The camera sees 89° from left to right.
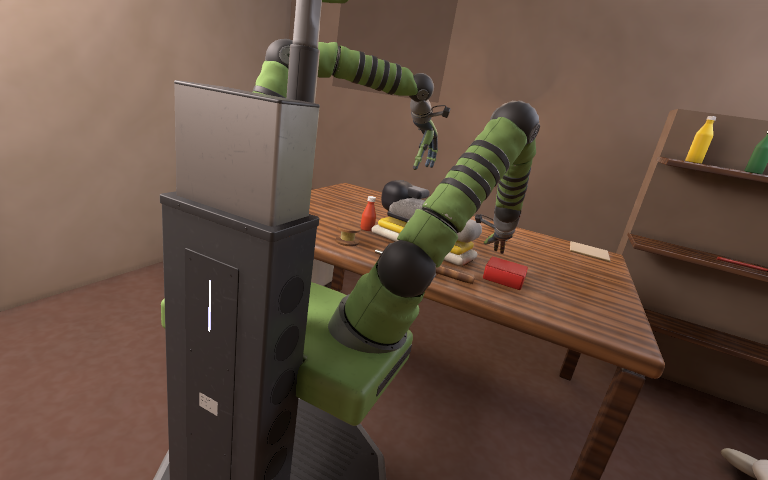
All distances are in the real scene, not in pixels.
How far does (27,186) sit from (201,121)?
6.315 ft

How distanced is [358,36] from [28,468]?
2.949 meters

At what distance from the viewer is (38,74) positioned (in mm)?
1806

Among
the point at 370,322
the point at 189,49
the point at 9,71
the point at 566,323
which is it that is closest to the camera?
the point at 370,322

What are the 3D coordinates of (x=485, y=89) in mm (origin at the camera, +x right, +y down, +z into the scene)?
(681, -1009, 2637)

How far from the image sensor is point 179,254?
2.206 feet

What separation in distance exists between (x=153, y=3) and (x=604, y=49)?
101.45 inches

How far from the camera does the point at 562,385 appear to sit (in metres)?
2.081

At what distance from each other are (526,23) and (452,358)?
6.826ft

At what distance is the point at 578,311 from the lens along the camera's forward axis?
122.2 cm

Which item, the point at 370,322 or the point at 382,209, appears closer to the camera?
the point at 370,322

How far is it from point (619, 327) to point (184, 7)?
2.754 meters

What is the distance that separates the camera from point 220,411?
0.725 m

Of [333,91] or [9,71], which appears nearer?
[9,71]

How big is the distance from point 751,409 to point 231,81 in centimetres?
375.8

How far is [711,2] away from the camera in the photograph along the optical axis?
6.777 ft

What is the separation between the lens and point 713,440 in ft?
6.113

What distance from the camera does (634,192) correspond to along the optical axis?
241.4 centimetres

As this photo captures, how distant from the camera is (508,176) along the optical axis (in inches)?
40.12

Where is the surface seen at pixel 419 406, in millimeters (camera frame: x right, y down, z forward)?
(160, 749, 1769)

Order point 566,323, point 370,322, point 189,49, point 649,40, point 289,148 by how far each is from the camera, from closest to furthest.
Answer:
1. point 289,148
2. point 370,322
3. point 566,323
4. point 649,40
5. point 189,49

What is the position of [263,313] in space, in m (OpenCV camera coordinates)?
(-0.190, 0.116, 0.619)

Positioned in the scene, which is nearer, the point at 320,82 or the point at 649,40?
the point at 649,40
